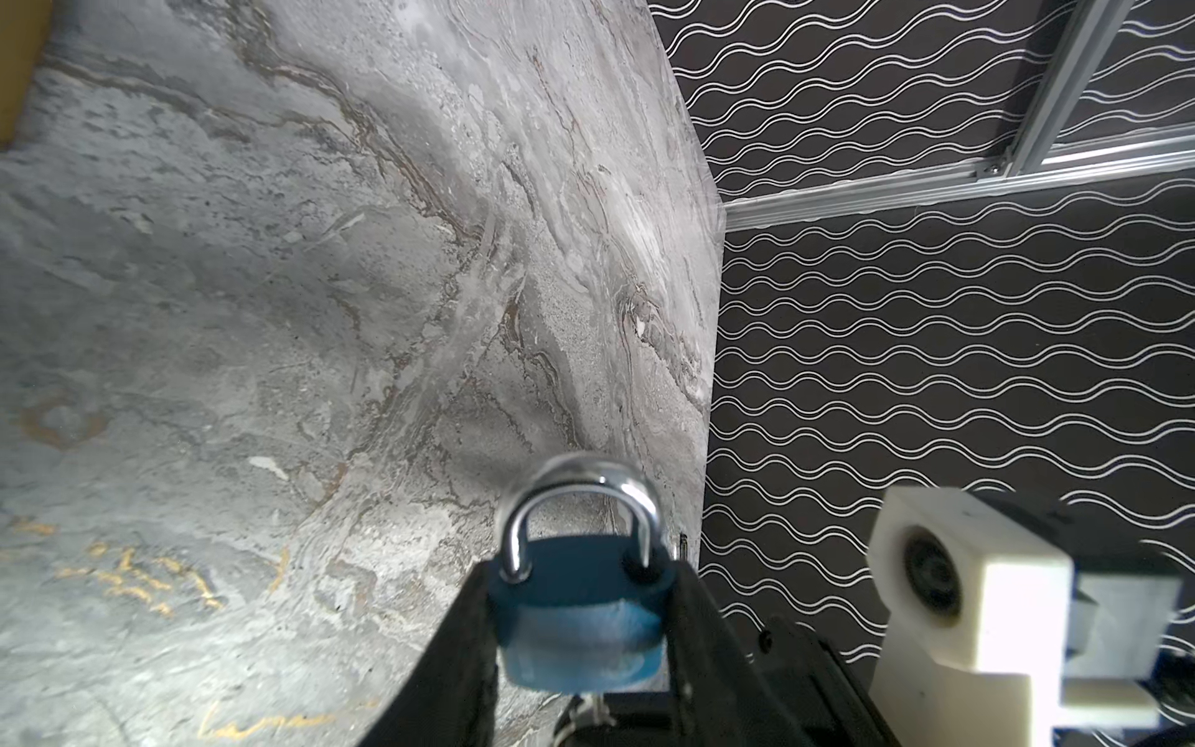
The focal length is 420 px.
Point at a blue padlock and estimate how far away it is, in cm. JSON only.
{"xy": [579, 592], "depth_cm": 8.0}
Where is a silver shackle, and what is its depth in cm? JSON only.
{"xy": [570, 473], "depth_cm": 7.2}
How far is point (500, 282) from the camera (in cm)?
25.1
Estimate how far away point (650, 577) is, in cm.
8.3
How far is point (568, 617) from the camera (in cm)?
7.7
